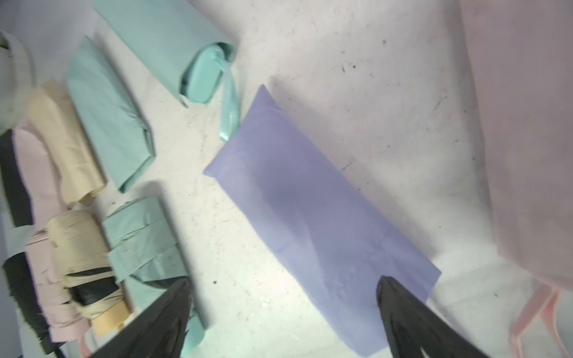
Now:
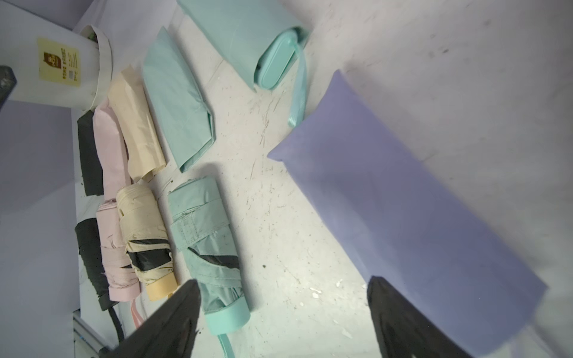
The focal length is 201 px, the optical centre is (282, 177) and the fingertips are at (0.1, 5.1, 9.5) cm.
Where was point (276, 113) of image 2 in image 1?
[213, 127]
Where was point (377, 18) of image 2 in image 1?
[296, 34]
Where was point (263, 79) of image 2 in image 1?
[193, 94]
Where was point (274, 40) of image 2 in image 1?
[195, 56]
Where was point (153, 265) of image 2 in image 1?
[97, 298]
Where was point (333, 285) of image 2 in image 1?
[279, 293]
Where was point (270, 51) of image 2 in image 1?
[195, 66]
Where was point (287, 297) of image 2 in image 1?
[239, 310]
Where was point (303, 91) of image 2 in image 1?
[234, 105]
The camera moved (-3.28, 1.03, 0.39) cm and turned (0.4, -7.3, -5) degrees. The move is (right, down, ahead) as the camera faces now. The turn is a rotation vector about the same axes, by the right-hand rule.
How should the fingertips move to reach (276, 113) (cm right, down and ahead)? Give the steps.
Same point in image 1: (213, 127)
Lens distortion: small
With the camera's turn undone = (213, 127) rotated by (-0.4, 7.3, 5) degrees = (245, 126)
Shift in x = 245 - 276 = -31 px
Pixels from centre = 245 - 282 = -37 px
Depth = (focal length * move right - pixels from centre * move ahead) / shift = (201 * (-3.28) - (-37) * 0.39) / (-31) = (-659.28 - (-14.43)) / (-31) = -644.85 / (-31) = 20.8 cm
Right of the camera: about -0.7 cm
Down from the camera: about -6.1 cm
From the fingertips = (right, down, depth) - fingertips = (-0.7, -6.1, 20.8) - (0.1, 5.1, 9.5) = (-0.8, -11.2, 11.3) cm
Between the fingers? no
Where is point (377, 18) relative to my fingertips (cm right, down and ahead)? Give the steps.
Same point in image 1: (296, 34)
Lens distortion: small
With the camera's turn undone = (296, 34) rotated by (-0.4, 7.3, 5) degrees = (335, 36)
Shift in x = 335 - 377 = -42 px
Pixels from centre = 335 - 282 = 53 px
Depth = (focal length * move right - pixels from centre * move ahead) / shift = (201 * (-3.28) - 53 * 0.39) / (-42) = (-659.28 - 20.67) / (-42) = -679.95 / (-42) = 16.2 cm
Right of the camera: about 7.7 cm
Down from the camera: about -11.9 cm
From the fingertips = (right, down, depth) - fingertips = (7.7, -11.9, 16.2) - (0.1, 5.1, 9.5) = (7.6, -17.0, 6.7) cm
Between the fingers? no
